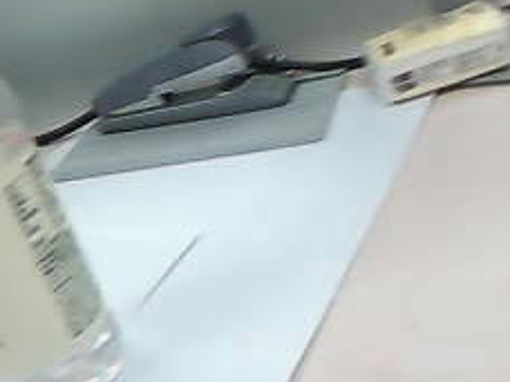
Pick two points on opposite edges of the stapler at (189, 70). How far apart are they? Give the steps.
Actual span ≈ 5.1 cm
Opposite edges: (184, 41), (198, 120)
Span in pixels = sqrt((198 - 184)^2 + (120 - 41)^2) = 80 px
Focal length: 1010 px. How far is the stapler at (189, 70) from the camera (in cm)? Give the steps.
Depth = focal length * actual span / span in pixels = 1010 * 5.1 / 80 = 64.4 cm
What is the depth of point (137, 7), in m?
0.677
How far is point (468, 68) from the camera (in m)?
0.584
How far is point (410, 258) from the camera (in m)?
0.446
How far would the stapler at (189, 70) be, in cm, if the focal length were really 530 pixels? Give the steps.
Depth = focal length * actual span / span in pixels = 530 * 5.1 / 80 = 33.8 cm
